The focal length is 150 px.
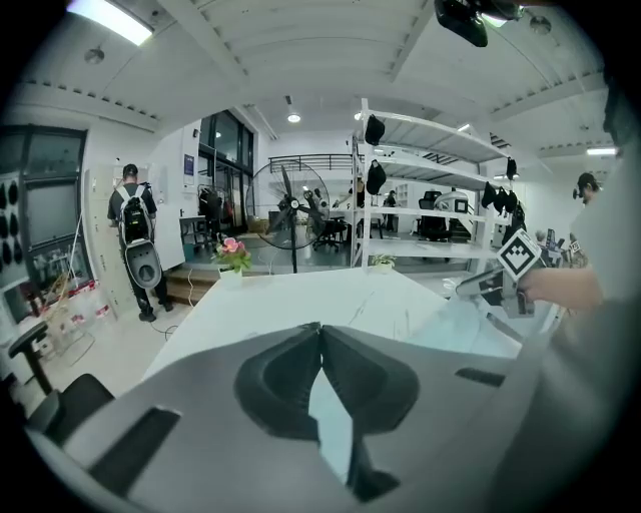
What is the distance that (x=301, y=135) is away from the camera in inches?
236.06

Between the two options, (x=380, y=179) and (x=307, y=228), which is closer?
(x=380, y=179)

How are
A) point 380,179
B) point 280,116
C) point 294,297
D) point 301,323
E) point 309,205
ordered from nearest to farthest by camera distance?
point 301,323
point 294,297
point 380,179
point 309,205
point 280,116

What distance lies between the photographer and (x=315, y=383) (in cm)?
17.7

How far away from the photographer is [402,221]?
5.192 meters

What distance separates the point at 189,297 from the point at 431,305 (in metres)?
2.191

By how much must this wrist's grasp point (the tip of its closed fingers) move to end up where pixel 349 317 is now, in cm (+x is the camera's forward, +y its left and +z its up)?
(21.7, -5.9, -9.3)

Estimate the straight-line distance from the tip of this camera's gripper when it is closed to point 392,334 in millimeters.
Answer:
233

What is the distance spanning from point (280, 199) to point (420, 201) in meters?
2.437

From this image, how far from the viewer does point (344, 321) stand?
1.028ft

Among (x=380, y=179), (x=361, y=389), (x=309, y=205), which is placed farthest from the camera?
(x=309, y=205)

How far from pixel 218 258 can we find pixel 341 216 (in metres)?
2.348

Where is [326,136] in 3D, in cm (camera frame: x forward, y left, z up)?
(594.2, -29.0, 535.7)

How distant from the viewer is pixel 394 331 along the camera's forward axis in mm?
272

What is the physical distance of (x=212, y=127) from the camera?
3.072 meters

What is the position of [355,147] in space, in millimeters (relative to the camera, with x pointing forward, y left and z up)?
(1516, -408, 1218)

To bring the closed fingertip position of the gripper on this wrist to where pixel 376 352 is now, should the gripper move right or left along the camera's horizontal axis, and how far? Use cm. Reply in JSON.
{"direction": "right", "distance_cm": 2.1}

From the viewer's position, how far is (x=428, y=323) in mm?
279

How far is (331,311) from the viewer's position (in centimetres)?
35.3

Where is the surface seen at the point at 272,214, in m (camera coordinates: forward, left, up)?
(1.241, 0.400, 0.328)

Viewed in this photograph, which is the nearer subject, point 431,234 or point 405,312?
point 405,312

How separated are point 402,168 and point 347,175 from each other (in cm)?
590.6

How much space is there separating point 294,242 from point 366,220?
668 mm

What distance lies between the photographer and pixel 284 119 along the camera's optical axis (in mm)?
5106

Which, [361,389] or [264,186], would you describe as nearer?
[361,389]

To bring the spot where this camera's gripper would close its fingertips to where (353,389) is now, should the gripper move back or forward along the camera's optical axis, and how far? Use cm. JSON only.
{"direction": "back", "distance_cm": 4.0}

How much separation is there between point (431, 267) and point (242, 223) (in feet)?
19.112
